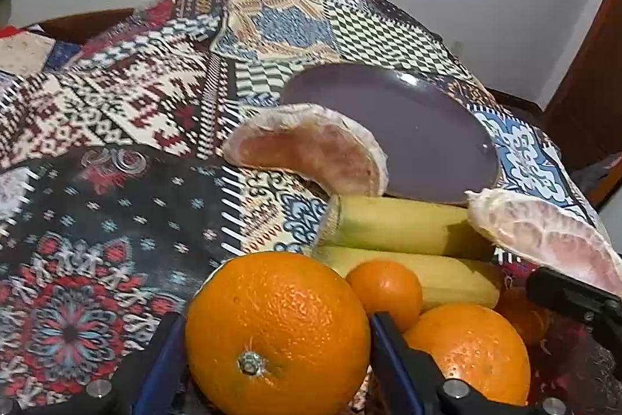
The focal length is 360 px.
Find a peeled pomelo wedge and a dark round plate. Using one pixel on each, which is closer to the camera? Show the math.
Peeled pomelo wedge: pixel (311, 140), depth ≈ 21.4 cm
Dark round plate: pixel (440, 151), depth ≈ 27.9 cm
Depths: 21.4 < 27.9
Closer to the camera: peeled pomelo wedge
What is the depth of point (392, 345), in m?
0.095
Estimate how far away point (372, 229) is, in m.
0.182
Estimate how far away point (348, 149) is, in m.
0.209
